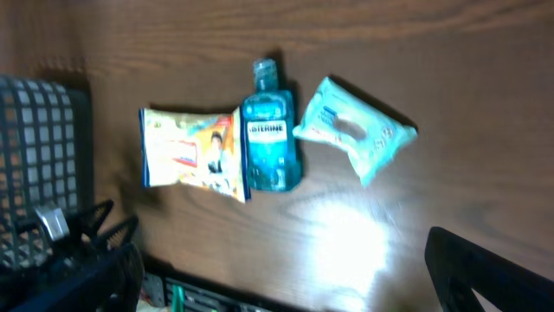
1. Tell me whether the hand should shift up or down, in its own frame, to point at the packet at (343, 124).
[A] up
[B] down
[B] down
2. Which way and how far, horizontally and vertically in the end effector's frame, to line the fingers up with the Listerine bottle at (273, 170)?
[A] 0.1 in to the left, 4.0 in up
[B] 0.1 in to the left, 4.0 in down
[B] 0.1 in to the left, 4.0 in down
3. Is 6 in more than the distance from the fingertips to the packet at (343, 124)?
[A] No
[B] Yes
[A] No
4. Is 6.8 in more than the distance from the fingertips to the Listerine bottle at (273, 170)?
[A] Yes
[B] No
[B] No
